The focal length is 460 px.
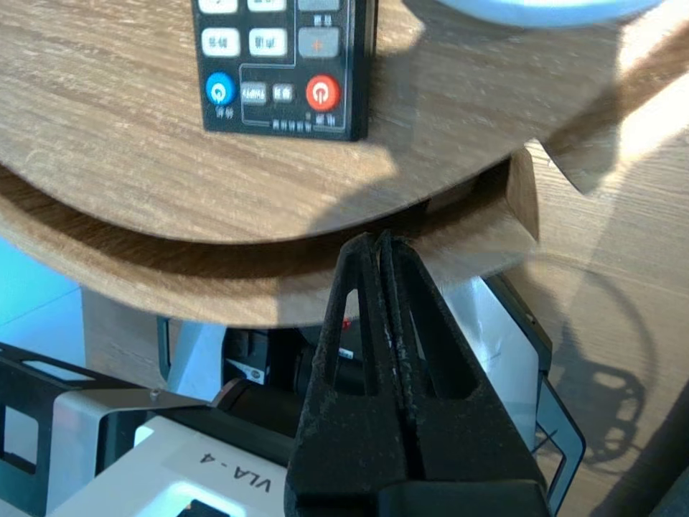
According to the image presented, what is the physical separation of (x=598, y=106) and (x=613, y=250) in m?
0.632

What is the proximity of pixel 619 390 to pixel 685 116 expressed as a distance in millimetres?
725

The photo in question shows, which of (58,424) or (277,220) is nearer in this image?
(277,220)

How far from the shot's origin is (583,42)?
0.107 m

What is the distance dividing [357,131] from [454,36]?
3.2 cm

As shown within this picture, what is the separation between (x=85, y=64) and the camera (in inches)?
6.12

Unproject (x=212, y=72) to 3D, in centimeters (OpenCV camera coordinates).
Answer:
(-3.7, -5.1, 12.6)

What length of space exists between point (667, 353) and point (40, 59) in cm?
78.3

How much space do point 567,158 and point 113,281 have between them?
163 mm

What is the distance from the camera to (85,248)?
0.605 feet

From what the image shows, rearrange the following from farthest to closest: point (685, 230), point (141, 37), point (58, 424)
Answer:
point (685, 230) → point (58, 424) → point (141, 37)

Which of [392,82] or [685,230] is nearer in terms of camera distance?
[392,82]

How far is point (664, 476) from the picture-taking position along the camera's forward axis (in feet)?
2.363

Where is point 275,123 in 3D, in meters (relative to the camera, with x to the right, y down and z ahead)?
(-0.019, -0.037, 0.126)

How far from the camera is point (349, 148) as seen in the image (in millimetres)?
134

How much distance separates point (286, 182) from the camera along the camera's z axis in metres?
0.145

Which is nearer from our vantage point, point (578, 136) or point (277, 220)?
point (578, 136)

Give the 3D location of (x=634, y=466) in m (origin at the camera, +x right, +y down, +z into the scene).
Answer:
(0.440, 0.317, 0.733)

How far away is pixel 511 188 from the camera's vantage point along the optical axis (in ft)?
0.434

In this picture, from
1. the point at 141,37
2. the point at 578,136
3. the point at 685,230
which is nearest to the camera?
the point at 578,136

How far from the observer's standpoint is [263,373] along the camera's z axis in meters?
0.595

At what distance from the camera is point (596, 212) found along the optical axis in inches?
25.80

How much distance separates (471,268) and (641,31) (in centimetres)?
6.9
